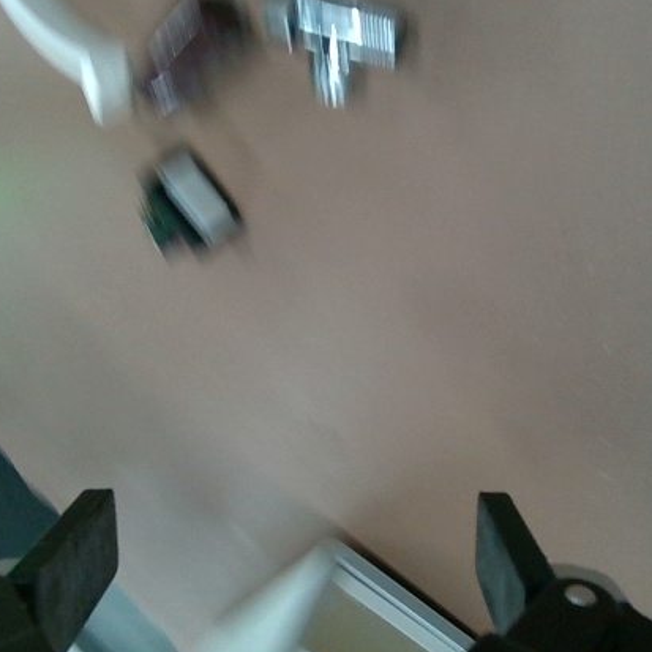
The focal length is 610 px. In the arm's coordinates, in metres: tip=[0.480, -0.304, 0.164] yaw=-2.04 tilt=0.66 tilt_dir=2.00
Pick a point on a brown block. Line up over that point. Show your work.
Brown block: pixel (191, 38)
Going straight down, the gripper lands at: (463, 246)
Error right in the picture ≈ -0.123 m
Error up in the picture ≈ 0.090 m
Picture right, in the arm's axes = (cos(yaw), sin(yaw)) = (cos(-2.04), sin(-2.04)) = (-0.452, -0.892)
Picture up, in the arm's axes = (-sin(yaw), cos(yaw)) = (0.892, -0.452)
Move = error right × picture right + error up × picture up = -0.123 × (-0.452, -0.892) + 0.090 × (0.892, -0.452) = (0.136, 0.069) m
New position = tip + move = (0.480, -0.304) + (0.136, 0.069) = (0.616, -0.235) m
Length of the move = √(0.136² + 0.069²) = 0.153 m
Already lined up (within 0.02 m)? 0.153 ≥ 0.02, so no
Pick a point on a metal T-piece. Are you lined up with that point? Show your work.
Metal T-piece: pixel (333, 33)
Going straight down, the gripper lands at: (463, 246)
Error right in the picture ≈ -0.056 m
Error up in the picture ≈ 0.095 m
Picture right, in the arm's axes = (cos(yaw), sin(yaw)) = (cos(-2.04), sin(-2.04)) = (-0.452, -0.892)
Picture up, in the arm's axes = (-sin(yaw), cos(yaw)) = (0.892, -0.452)
Move = error right × picture right + error up × picture up = -0.056 × (-0.452, -0.892) + 0.095 × (0.892, -0.452) = (0.110, 0.007) m
New position = tip + move = (0.480, -0.304) + (0.110, 0.007) = (0.590, -0.297) m
Length of the move = √(0.110² + 0.007²) = 0.110 m
Lined up (within 0.02 m)? 0.110 ≥ 0.02, so no
